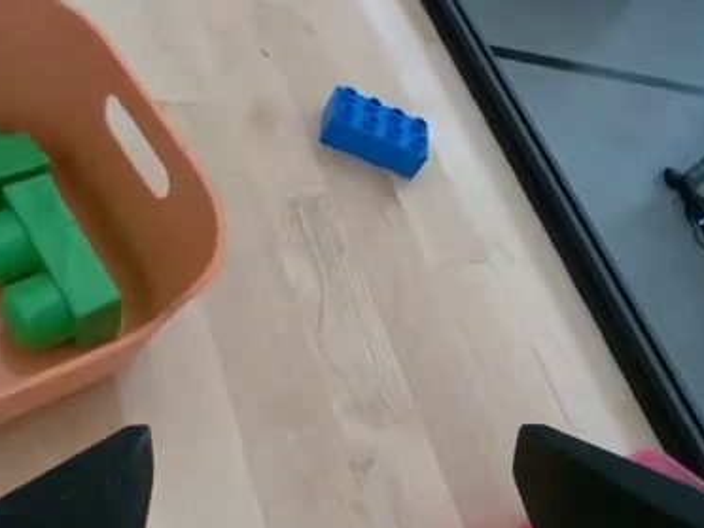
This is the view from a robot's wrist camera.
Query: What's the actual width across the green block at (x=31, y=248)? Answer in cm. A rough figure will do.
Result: 4cm
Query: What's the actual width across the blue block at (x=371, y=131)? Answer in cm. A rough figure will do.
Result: 4cm
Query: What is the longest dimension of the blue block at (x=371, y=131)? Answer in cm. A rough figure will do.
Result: 7cm
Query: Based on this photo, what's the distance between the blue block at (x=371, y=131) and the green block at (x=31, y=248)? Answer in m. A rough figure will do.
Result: 0.21m
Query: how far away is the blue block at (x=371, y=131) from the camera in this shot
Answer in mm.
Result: 354mm
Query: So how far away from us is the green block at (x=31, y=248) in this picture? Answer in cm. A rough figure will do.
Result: 23cm
